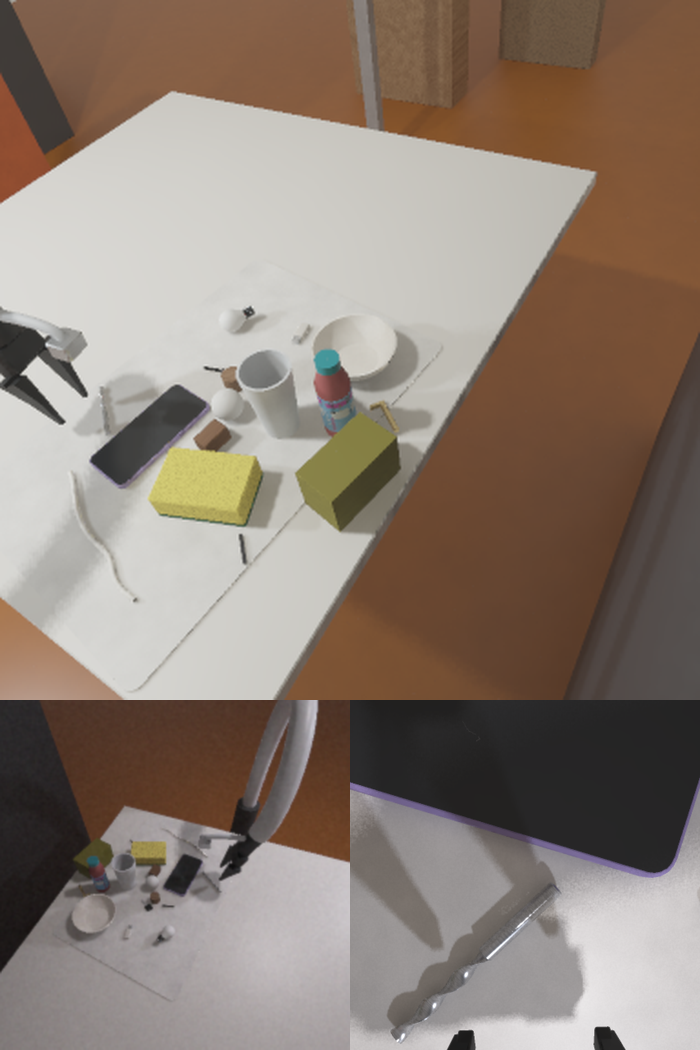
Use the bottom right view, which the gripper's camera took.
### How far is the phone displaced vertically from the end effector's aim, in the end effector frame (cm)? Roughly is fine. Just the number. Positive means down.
-9

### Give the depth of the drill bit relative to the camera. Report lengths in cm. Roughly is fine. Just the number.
14

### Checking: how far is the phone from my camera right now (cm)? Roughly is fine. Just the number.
14

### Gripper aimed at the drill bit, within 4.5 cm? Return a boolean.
True

